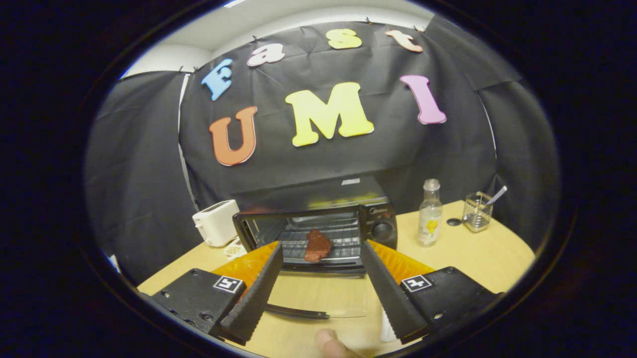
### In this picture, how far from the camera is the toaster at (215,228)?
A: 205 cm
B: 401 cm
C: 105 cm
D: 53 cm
D

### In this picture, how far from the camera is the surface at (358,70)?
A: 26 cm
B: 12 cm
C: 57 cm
C

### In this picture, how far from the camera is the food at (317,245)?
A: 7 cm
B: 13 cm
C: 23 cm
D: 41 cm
D

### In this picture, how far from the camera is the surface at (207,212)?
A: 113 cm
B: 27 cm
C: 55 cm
C

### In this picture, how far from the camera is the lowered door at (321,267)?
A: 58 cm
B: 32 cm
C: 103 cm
B

